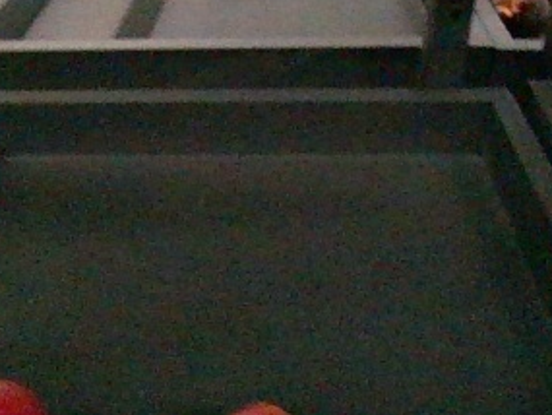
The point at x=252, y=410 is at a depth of 50.0 centimeters.
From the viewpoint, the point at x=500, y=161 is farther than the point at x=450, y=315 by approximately 14.2 centimeters.
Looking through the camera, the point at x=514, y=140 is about 79.5 centimeters away.
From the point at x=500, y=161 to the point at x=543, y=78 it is 14.5 centimeters.
